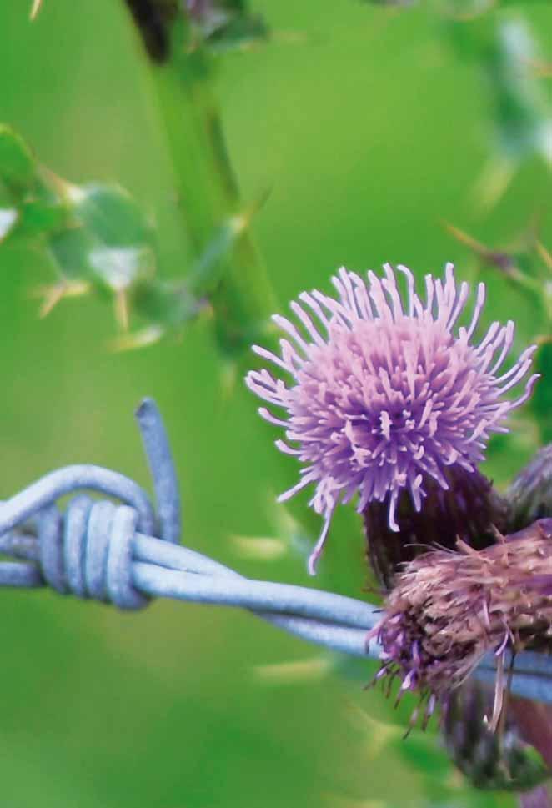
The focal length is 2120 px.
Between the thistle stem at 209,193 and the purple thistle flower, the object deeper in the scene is the thistle stem.
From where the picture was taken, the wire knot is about 6 in away.
